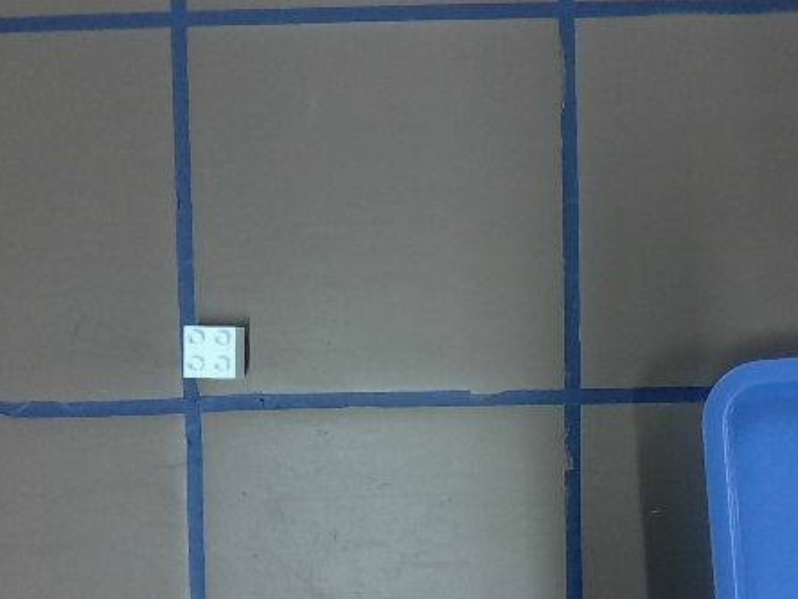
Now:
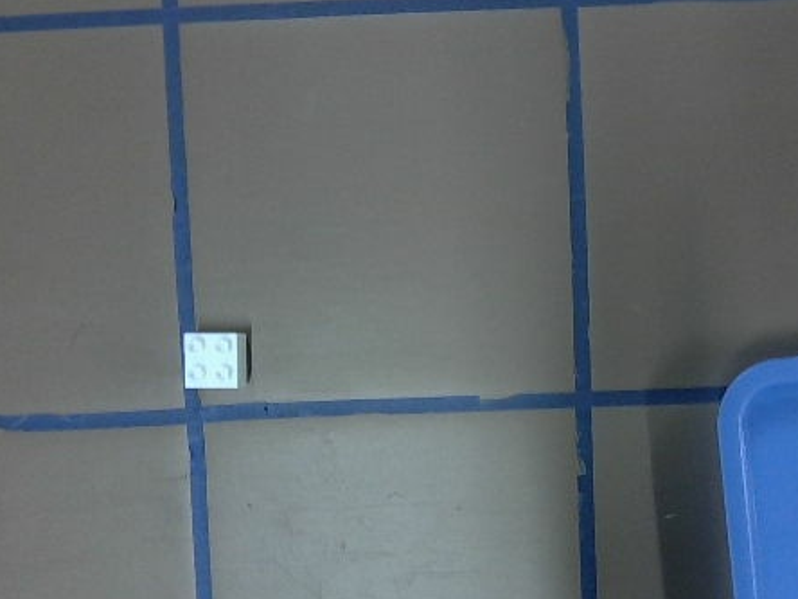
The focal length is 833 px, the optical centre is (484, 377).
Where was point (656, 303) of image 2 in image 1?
[645, 303]
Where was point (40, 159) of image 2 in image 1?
[51, 153]
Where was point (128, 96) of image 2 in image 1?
[137, 94]
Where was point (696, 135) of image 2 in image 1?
[685, 142]
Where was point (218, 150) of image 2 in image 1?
[222, 148]
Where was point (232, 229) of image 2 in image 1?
[234, 224]
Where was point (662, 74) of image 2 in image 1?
[653, 83]
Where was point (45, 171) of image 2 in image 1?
[56, 165]
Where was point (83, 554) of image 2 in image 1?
[81, 538]
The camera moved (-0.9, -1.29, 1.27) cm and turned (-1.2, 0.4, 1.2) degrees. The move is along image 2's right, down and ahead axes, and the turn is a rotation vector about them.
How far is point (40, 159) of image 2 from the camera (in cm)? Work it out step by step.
Match in image 1: (51, 153)
Lens distortion: small
Without the rotation = (51, 153) rotated by (1.2, -0.4, -1.2) degrees = (36, 143)
Parallax in y = 143 − 159 = -16 px
Pixels from centre = 143 − 377 = -234 px
Depth = (focal length × move down − pixels from centre × move ahead) ÷ parallax = (833 × (-1.29) − (-234) × 1.27) ÷ (-16) = (-1074.57 − (-297.18)) ÷ (-16) = -777.39 ÷ (-16) = 48.6 cm
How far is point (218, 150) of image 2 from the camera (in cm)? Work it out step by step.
Match in image 1: (222, 148)
Lens distortion: small
Without the rotation = (222, 148) rotated by (1.2, -0.4, -1.2) degrees = (209, 134)
Parallax in y = 134 − 150 = -16 px
Pixels from centre = 134 − 377 = -243 px
Depth = (focal length × move down − pixels from centre × move ahead) ÷ parallax = (833 × (-1.29) − (-243) × 1.27) ÷ (-16) = (-1074.57 − (-308.61)) ÷ (-16) = -765.96 ÷ (-16) = 47.9 cm
